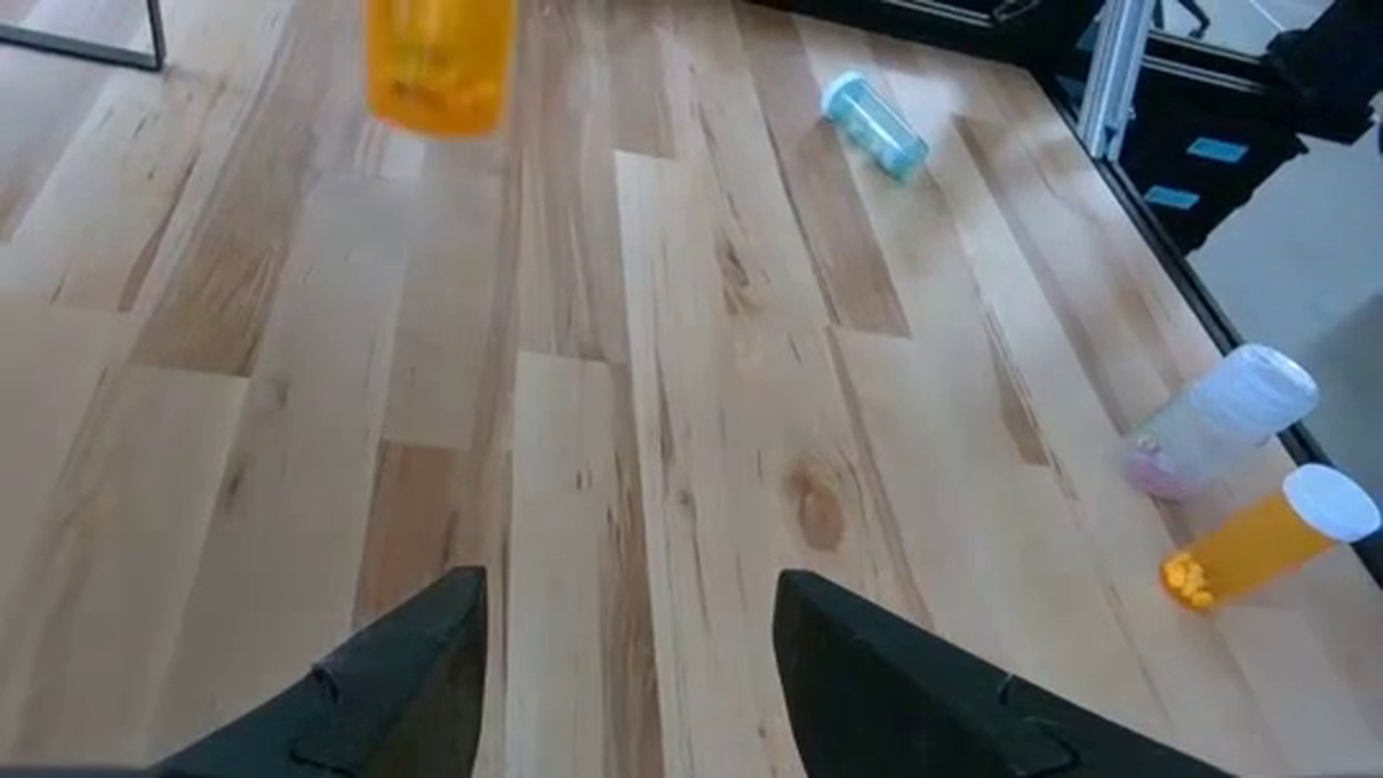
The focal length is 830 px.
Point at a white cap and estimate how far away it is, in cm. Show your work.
Location: (1256, 394)
Endpoints: (1225, 363), (1287, 424)
Size in pixels = √((1287 - 1225)² + (424 - 363)²) = 87 px
Actual size ≈ 3.0 cm
Distance from the camera = focal length · actual size / size in pixels = 830 · 3.0 / 87 = 28.6 cm
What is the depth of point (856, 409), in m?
0.331
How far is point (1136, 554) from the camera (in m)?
0.318
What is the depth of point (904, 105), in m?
0.506
